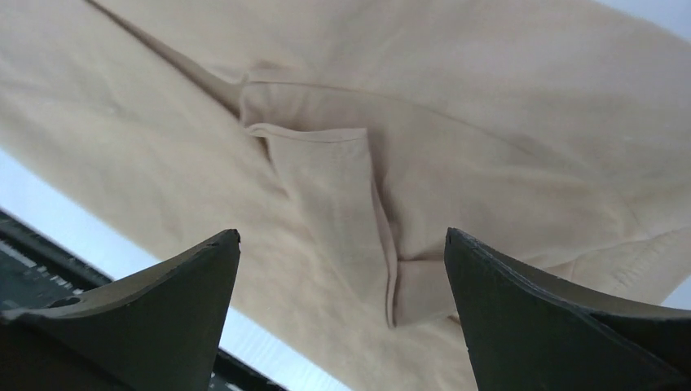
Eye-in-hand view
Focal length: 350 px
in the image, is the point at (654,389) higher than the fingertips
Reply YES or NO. NO
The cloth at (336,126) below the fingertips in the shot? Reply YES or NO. NO
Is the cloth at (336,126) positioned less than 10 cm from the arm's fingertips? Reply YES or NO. YES
